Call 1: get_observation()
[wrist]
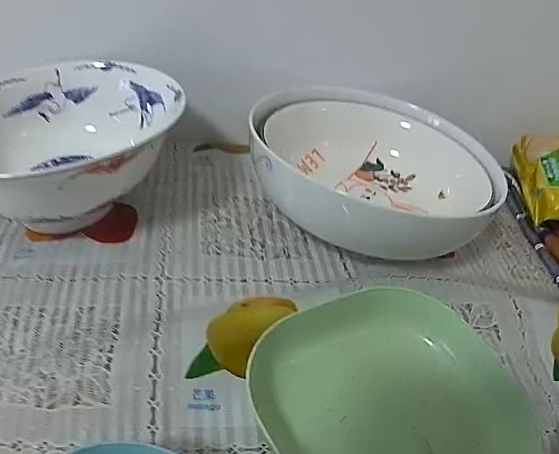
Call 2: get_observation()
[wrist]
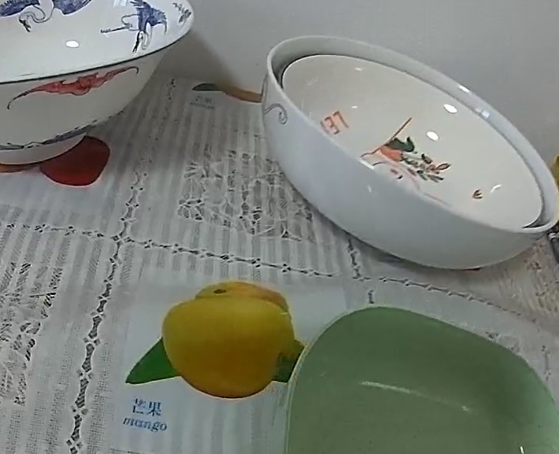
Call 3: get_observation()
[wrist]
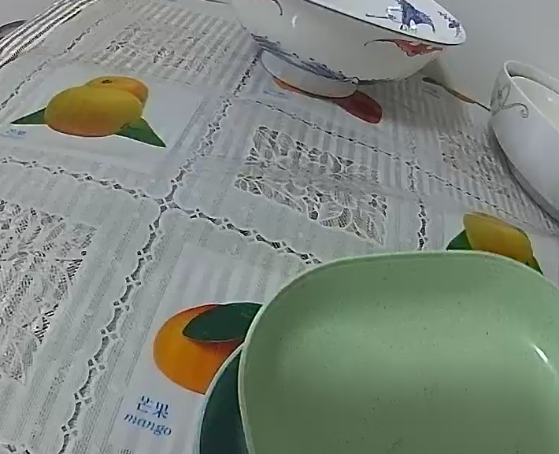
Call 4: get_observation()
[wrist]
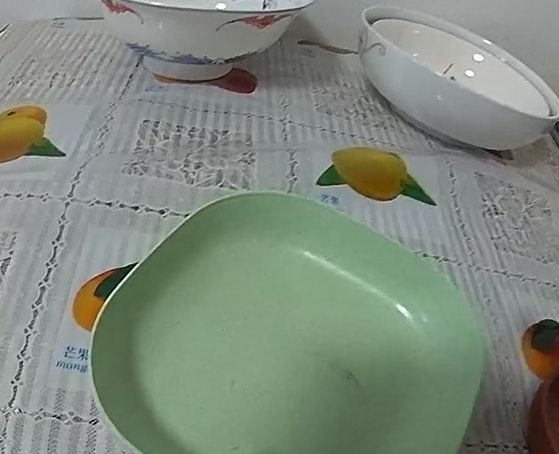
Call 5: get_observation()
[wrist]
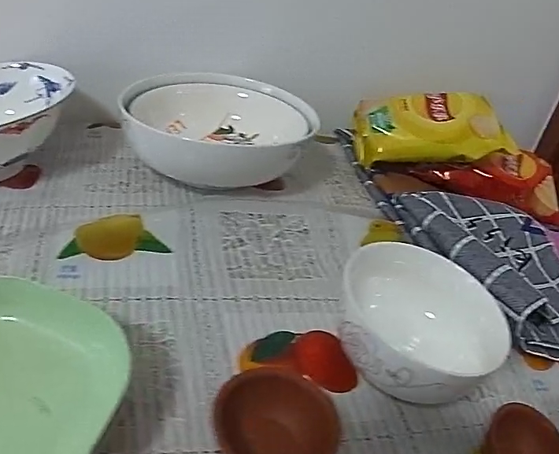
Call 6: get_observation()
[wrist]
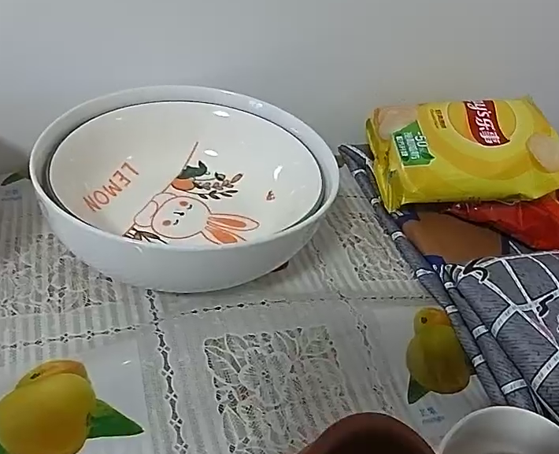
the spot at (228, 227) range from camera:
334 millimeters
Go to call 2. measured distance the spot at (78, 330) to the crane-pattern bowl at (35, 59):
209 millimeters
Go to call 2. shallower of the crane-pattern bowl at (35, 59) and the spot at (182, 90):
the crane-pattern bowl at (35, 59)
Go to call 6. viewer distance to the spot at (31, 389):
219 millimeters
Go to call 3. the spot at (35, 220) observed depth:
195 millimeters
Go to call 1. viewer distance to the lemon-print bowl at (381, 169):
424 millimeters
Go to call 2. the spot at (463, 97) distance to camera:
347 millimeters
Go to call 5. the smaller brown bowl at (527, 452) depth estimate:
276 millimeters
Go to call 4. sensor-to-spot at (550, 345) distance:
265 millimeters
